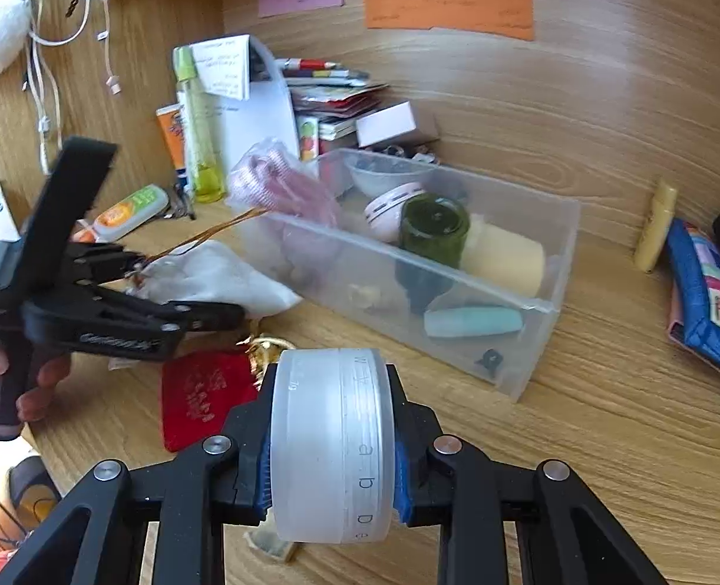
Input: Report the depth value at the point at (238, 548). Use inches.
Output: 5.5 inches
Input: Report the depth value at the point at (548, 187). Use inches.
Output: 14.8 inches
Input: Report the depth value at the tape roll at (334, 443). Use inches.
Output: 3.3 inches
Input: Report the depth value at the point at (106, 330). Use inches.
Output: 5.5 inches
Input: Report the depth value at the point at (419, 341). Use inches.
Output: 9.4 inches
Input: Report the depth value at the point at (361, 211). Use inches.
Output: 16.1 inches
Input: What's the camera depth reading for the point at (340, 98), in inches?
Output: 13.3 inches
